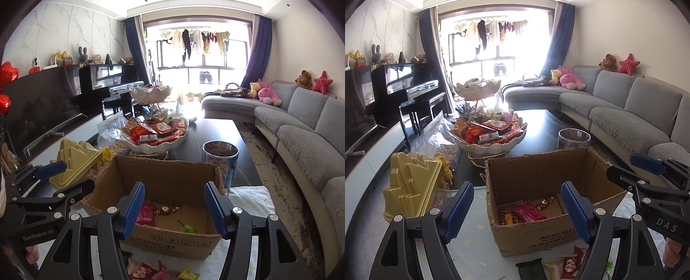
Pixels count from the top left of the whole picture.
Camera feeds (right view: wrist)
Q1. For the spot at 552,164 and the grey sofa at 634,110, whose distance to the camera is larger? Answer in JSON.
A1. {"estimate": "grey sofa at 634,110"}

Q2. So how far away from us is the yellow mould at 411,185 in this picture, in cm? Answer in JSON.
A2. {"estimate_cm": 21.3}

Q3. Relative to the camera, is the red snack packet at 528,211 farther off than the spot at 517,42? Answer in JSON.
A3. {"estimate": false}

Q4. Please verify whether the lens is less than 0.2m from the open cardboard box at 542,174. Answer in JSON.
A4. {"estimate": false}

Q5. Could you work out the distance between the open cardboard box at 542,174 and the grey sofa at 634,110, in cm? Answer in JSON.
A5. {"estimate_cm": 153.4}

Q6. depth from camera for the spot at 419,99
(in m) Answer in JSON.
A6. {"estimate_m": 1.615}

